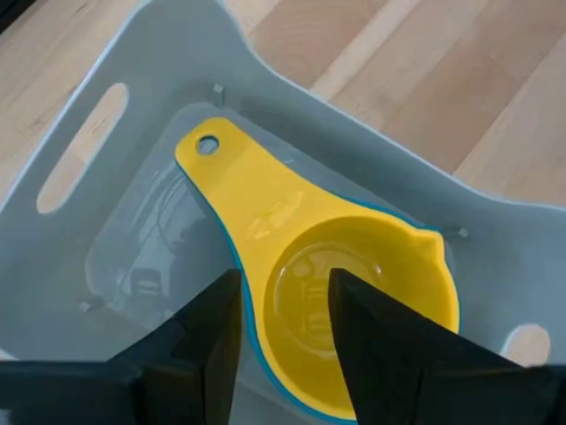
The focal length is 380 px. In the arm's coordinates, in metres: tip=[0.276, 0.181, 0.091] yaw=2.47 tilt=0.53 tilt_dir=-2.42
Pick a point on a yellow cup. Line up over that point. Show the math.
Yellow cup: at (301, 231)
Going straight down, the gripper lands at: (265, 283)
Offset right in the image ≈ 0.014 m
Offset up in the image ≈ 0.020 m
Image right, in the arm's axes = (cos(yaw), sin(yaw)) = (cos(2.47), sin(2.47)) = (-0.783, 0.622)
Image up, in the arm's axes = (-sin(yaw), cos(yaw)) = (-0.622, -0.783)
Move = offset right × image right + offset up × image up = 0.014 × (-0.783, 0.622) + 0.020 × (-0.622, -0.783) = (-0.023, -0.007) m
New position = tip + move = (0.276, 0.181) + (-0.023, -0.007) = (0.253, 0.174) m
Distance to move = √((-0.023)² + (-0.007)²) = 0.024 m
Lined up to begin with (within 0.02 m)? 0.024 ≥ 0.02, so no
